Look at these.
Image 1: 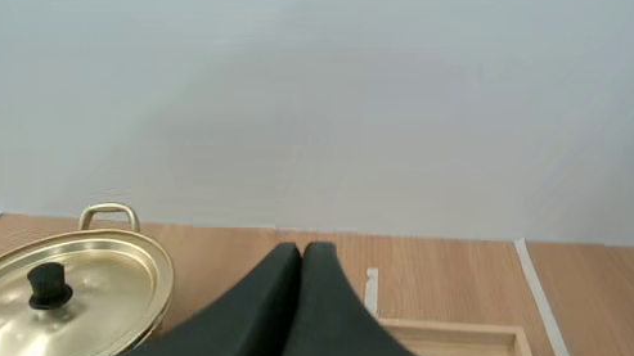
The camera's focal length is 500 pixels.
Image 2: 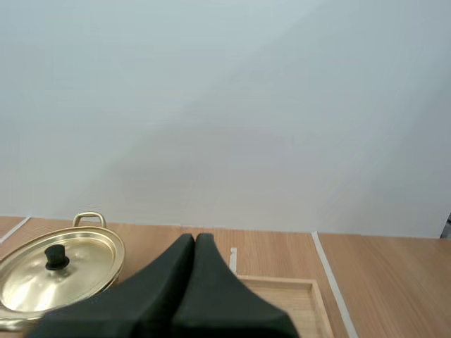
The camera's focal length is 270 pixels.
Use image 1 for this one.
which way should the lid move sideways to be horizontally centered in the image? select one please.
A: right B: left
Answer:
A
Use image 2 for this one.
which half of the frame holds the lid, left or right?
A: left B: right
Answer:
A
